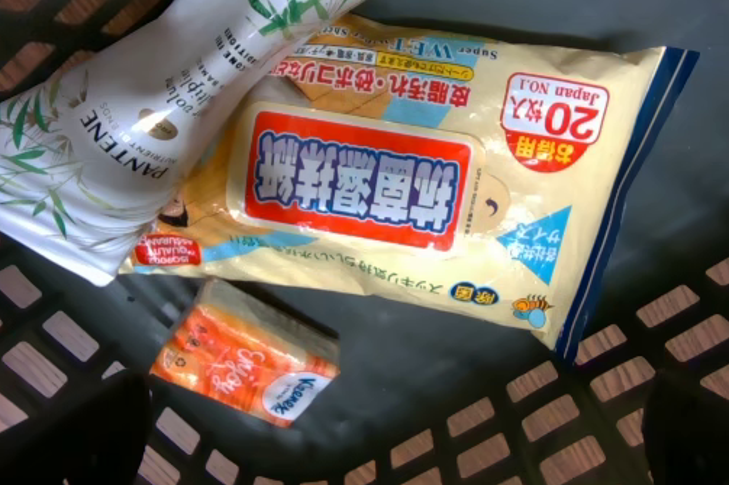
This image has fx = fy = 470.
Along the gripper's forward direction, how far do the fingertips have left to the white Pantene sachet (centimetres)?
About 7.0 cm.
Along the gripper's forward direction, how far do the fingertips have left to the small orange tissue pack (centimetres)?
About 9.5 cm.
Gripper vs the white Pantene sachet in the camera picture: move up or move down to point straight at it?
Shift up, then it points at the white Pantene sachet.
